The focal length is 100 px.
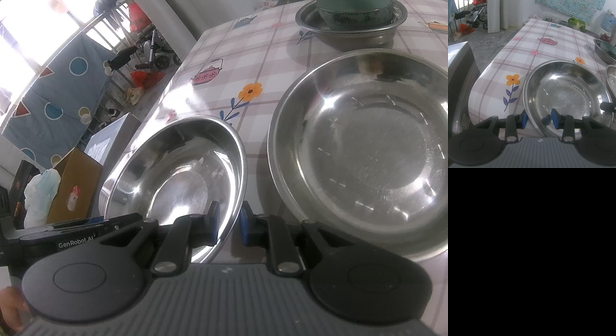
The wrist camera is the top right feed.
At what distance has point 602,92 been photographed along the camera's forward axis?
0.17m

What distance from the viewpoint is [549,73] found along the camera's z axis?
0.20 meters

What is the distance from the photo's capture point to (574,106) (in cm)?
17.1

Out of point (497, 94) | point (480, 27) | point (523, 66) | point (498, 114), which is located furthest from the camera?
point (480, 27)

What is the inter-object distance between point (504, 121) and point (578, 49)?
363 mm

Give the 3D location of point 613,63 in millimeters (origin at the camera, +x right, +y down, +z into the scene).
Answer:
(320, -89, 275)

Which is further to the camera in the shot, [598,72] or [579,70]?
[598,72]

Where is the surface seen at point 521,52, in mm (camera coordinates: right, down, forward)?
(-32, -93, 273)

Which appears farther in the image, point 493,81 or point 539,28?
point 539,28

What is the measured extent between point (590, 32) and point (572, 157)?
3.252ft

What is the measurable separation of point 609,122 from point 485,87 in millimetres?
259

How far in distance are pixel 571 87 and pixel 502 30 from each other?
63.91 inches

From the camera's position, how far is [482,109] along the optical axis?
0.534 feet

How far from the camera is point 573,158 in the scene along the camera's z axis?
0.04 m

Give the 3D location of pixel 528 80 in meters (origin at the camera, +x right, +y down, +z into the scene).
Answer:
(-0.005, -0.005, 0.162)

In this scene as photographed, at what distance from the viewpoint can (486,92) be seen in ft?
0.60

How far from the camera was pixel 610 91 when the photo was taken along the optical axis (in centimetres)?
18.0

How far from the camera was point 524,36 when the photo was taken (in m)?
0.34

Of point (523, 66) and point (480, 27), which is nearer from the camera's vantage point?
point (523, 66)

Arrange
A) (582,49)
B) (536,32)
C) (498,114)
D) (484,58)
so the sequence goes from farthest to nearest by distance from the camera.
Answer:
(484,58) > (536,32) > (582,49) > (498,114)

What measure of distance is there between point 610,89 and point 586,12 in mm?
2080

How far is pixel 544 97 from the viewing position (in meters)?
0.17

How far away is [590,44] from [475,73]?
29.53 inches
